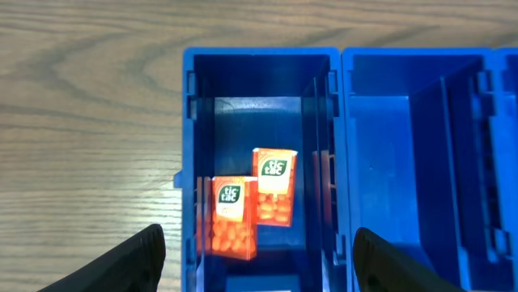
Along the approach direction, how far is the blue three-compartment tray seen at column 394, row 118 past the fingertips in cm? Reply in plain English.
Roughly 16.5 centimeters.
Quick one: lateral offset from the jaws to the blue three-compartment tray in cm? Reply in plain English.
12.0 centimeters to the right, more or less.
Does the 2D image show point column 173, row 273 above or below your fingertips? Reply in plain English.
In the 2D image, point column 173, row 273 is below the fingertips.
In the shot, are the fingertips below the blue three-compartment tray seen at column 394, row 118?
Yes.
